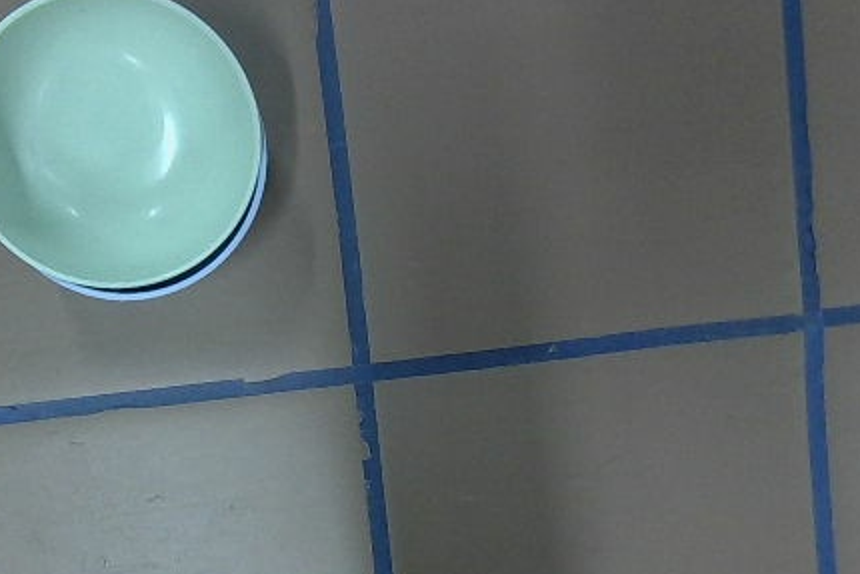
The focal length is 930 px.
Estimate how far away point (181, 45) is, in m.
0.445
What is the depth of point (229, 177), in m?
0.462
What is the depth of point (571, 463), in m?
0.504
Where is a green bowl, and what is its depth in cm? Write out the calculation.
Position in the image: (107, 127)
Edges: (6, 247), (219, 34)
Apparent span = sqrt((219 - 6)^2 + (247 - 34)^2) = 301 px
True span: about 14.1 cm
Distance from the camera = focal length * true span / apparent span = 930 * 14.1 / 301 = 43.6 cm
